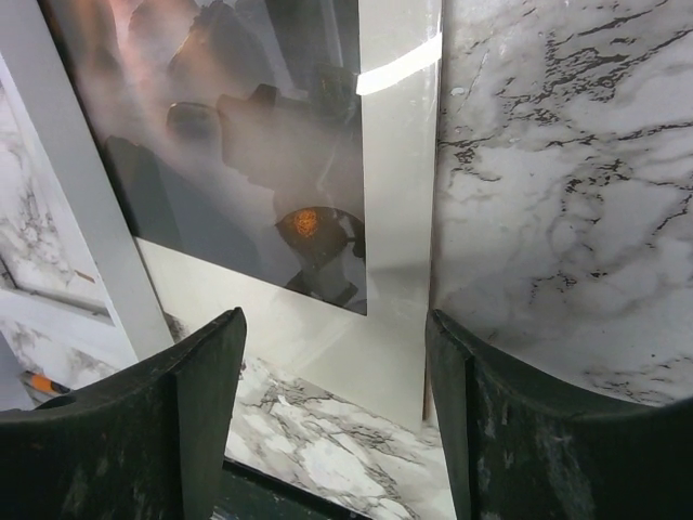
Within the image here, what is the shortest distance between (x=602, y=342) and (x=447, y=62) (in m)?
0.091

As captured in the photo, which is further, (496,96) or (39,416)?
(496,96)

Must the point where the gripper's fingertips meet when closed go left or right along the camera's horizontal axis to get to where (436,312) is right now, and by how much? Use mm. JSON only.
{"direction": "right", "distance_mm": 34}

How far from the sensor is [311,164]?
15.4cm

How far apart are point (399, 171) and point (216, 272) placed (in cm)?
12.4

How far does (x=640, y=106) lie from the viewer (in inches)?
3.74

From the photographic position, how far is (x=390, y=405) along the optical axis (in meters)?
0.185

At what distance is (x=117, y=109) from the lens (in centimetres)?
20.9

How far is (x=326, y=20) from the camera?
0.128 meters

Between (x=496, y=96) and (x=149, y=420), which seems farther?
(x=496, y=96)

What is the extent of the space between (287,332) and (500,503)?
14.3 cm

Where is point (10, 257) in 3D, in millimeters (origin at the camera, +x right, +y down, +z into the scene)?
(-356, -6, 439)

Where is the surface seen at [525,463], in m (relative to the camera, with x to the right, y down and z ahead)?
(0.026, 0.030, 0.062)

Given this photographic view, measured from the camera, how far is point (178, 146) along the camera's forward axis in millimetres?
194

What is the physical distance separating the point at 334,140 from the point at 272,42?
38 millimetres

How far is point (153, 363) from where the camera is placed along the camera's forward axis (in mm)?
97

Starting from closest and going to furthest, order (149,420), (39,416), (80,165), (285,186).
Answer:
1. (39,416)
2. (149,420)
3. (285,186)
4. (80,165)

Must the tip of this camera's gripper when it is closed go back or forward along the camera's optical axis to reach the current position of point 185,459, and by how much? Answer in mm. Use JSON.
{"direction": "back", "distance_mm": 54}

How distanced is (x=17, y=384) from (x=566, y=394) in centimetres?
85.7

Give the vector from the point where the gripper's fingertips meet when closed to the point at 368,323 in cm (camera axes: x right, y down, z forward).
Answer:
(1.3, 0.5, 2.2)

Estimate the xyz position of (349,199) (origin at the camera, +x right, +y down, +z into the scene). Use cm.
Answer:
(0.0, -2.2, 15.1)

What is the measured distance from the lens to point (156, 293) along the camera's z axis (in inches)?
10.63

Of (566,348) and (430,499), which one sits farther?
(430,499)

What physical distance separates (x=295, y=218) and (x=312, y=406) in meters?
0.108

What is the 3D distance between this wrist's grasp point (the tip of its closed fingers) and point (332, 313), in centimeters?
3.2

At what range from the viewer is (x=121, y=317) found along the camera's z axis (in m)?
0.249

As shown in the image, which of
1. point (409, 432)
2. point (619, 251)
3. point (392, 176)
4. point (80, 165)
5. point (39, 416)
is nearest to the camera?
point (39, 416)
